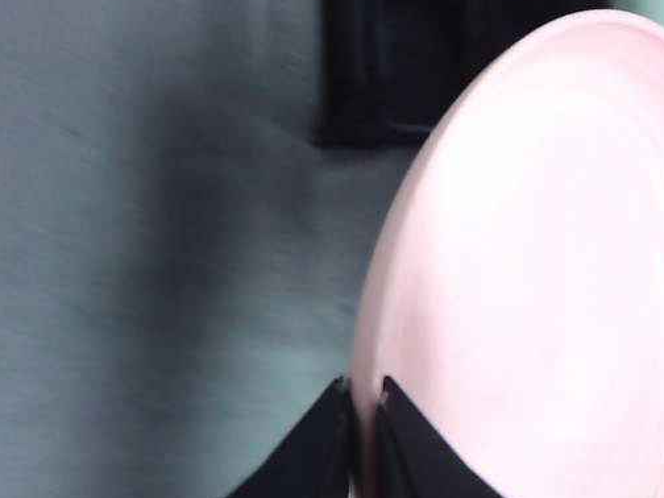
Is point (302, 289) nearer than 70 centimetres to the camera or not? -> yes
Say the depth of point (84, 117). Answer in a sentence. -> From the lens, point (84, 117) is about 33.7 centimetres away.
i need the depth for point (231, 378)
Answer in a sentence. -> In camera coordinates, point (231, 378) has a depth of 32.8 centimetres.
